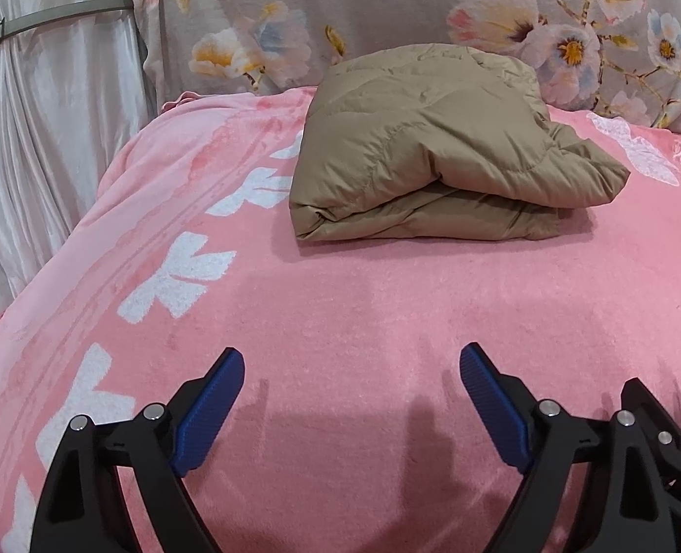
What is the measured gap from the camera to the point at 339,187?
194mm

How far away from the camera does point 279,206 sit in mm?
302

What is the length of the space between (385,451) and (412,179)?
0.509 ft

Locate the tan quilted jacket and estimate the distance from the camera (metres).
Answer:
[430, 145], 0.164 metres

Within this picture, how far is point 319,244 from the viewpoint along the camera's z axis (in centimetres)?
24.0

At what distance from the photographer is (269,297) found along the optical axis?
0.20 metres

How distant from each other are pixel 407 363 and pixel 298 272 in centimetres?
10.6

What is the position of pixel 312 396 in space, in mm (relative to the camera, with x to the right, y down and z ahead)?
(-15, 62, 146)

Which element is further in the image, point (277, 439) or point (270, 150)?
point (270, 150)

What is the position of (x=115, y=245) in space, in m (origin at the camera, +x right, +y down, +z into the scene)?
(-0.291, -0.036, 0.308)

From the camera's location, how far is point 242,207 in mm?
312

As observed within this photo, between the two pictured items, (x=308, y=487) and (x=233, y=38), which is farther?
(x=233, y=38)

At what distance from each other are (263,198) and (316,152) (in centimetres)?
13.2

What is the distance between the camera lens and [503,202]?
19.5 centimetres

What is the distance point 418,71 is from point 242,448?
1.090 ft

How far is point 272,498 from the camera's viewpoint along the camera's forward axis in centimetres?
10.7

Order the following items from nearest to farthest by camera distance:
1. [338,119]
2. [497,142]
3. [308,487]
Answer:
[308,487] < [497,142] < [338,119]

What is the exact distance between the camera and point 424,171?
0.571 ft
